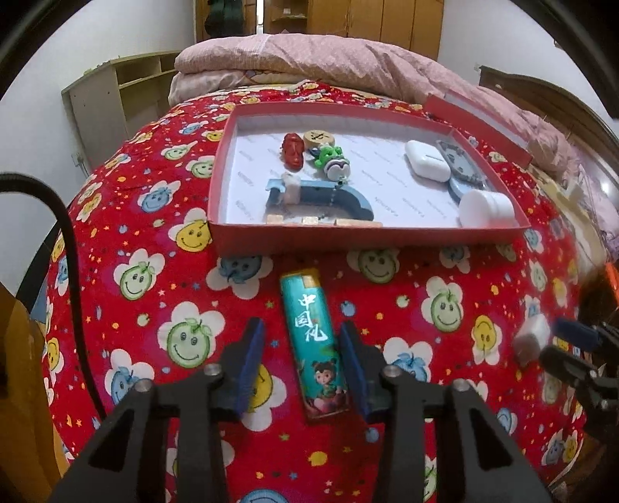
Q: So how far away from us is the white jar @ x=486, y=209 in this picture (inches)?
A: 5.5
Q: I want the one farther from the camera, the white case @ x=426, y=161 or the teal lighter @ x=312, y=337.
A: white case
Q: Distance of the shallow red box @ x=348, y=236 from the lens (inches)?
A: 5.1
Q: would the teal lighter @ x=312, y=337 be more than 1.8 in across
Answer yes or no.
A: no
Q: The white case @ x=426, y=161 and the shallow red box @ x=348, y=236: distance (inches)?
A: 5.4
